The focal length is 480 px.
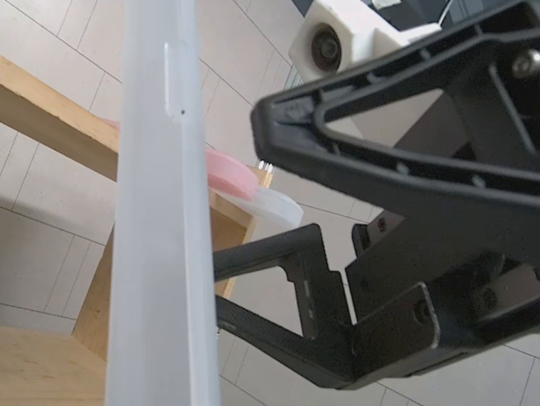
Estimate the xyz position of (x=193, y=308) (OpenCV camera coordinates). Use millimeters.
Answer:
(-15, 18, 85)

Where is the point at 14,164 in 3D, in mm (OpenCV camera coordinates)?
(-365, -50, 619)

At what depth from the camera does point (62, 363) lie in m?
0.474

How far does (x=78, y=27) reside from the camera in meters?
0.656

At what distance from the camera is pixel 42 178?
659 mm

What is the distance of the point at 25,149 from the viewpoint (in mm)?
629

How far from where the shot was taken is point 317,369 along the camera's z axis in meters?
0.201

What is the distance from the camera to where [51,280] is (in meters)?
0.709

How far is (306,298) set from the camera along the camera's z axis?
0.221 m

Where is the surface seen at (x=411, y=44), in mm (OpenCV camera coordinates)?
(40, -45, 154)

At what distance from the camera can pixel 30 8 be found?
1.942ft

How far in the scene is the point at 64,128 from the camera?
321 mm
